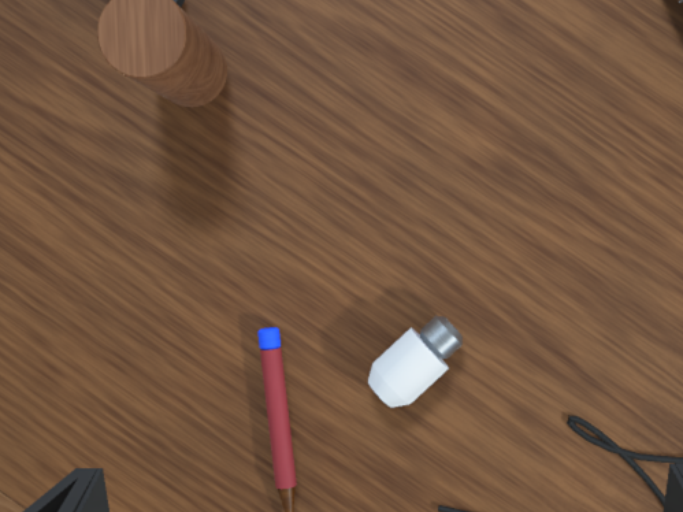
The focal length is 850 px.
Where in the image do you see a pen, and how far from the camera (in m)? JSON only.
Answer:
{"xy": [278, 418], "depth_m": 0.379}

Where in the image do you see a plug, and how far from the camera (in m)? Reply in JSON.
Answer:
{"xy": [414, 362], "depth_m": 0.360}

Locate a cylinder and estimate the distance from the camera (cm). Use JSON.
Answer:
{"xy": [160, 47], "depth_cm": 31.2}

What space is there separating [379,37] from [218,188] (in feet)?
0.326

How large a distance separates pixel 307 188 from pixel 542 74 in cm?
11.6

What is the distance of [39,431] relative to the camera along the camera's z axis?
0.397 metres

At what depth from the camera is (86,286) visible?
0.393 m

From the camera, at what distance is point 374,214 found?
0.383 metres

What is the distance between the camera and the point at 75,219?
39.3 centimetres

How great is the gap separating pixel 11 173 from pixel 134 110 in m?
0.064

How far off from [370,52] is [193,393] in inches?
6.87

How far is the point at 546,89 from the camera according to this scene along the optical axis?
0.376 metres

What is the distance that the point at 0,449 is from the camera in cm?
39.9

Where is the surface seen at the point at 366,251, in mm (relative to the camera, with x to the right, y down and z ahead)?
(11, -2, 384)

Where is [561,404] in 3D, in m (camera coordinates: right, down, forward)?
(0.099, 0.067, 0.380)

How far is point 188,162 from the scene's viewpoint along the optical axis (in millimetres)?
388

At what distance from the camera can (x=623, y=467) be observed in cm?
37.8
